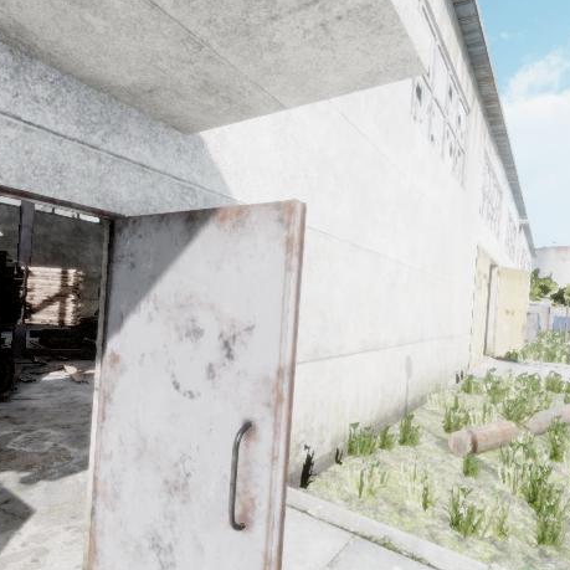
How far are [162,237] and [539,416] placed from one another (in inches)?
270

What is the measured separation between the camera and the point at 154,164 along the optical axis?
7.86 feet

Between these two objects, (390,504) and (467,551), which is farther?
(390,504)

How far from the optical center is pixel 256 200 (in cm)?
322

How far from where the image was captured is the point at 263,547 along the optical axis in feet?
4.90

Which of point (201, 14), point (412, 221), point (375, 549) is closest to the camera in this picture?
point (201, 14)

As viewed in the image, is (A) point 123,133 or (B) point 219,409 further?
(A) point 123,133

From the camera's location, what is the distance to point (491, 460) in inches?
201

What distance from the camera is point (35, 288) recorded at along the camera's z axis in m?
6.69

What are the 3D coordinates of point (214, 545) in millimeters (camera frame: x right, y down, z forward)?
(-302, 1110, 1631)

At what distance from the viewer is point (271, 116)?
3346 millimetres

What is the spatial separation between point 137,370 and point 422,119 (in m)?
14.0

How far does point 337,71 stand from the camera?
179 cm

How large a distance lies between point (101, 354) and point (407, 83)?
38.8 ft

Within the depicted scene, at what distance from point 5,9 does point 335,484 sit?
4.33 meters

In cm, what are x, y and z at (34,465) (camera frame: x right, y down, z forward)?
(-247, 178, 379)

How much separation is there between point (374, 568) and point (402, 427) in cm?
274

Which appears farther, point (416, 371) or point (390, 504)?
point (416, 371)

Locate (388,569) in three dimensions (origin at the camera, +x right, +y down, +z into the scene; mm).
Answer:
(742, 2060, 2787)

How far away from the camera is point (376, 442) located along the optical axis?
215 inches

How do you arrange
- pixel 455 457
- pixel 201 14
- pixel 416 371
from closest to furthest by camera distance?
pixel 201 14 → pixel 455 457 → pixel 416 371

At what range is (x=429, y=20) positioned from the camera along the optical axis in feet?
23.5

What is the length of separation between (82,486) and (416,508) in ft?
10.2
